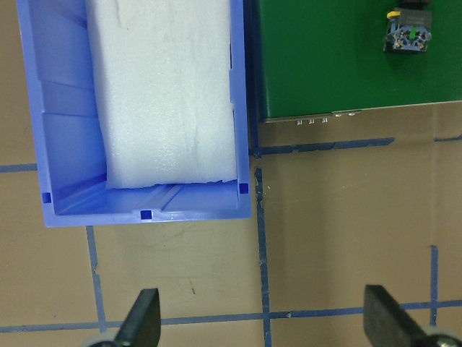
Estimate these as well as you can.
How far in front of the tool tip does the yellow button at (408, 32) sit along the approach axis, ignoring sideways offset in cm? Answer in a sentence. The axial distance from the jaws to the yellow button at (408, 32) is 21.2cm.
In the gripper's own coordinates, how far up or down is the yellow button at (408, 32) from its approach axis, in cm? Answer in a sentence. For the arm to point straight at the yellow button at (408, 32), its up/down shift in the gripper's own frame is 18.3cm up.
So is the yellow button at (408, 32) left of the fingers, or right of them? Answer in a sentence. The lateral correction needed for the yellow button at (408, 32) is to the right.
